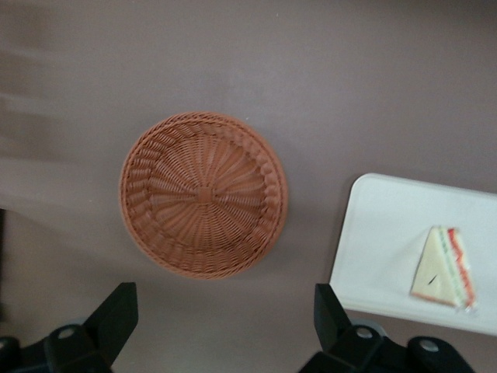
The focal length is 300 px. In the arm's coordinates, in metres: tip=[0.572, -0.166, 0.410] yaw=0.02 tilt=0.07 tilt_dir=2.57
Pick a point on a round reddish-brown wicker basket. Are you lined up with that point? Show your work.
Round reddish-brown wicker basket: at (204, 195)
Where the gripper would land: (254, 191)
Gap right in the picture ≈ -0.093 m
Gap up in the picture ≈ -0.007 m
Picture right, in the arm's axes = (cos(yaw), sin(yaw)) = (cos(0.02), sin(0.02)) = (1.000, 0.020)
Picture up, in the arm's axes = (-sin(yaw), cos(yaw)) = (-0.020, 1.000)
Move = gap right · picture right + gap up · picture up = -0.093 · (1.000, 0.020) + (-0.007) · (-0.020, 1.000) = (-0.093, -0.009) m
Goal = tip + move = (0.572, -0.166) + (-0.093, -0.009) = (0.479, -0.175) m
Length of the move = √((-0.093)² + (-0.009)²) = 0.093 m
Lined up (within 0.02 m)? 0.093 ≥ 0.02, so no
